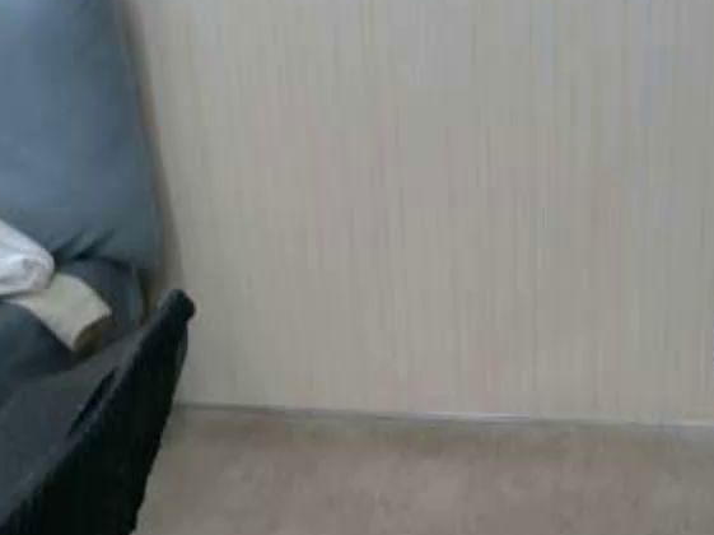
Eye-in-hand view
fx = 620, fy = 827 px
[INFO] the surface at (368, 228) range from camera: 112.3 cm
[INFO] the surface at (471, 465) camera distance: 101.6 cm
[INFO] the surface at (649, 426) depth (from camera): 103.5 cm
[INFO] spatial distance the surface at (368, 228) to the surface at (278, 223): 17.4 cm
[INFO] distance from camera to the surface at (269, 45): 111.2 cm
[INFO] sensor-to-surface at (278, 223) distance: 117.6 cm
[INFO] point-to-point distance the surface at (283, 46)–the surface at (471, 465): 62.4 cm
